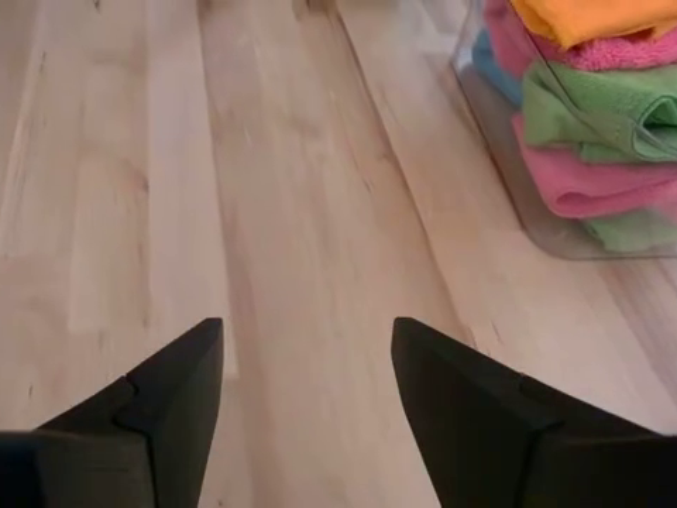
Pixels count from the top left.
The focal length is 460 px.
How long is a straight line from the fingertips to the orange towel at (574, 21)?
0.300 m
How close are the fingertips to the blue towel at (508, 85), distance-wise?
0.356 m
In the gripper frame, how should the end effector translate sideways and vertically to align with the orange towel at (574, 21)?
right 0.178 m, then up 0.095 m
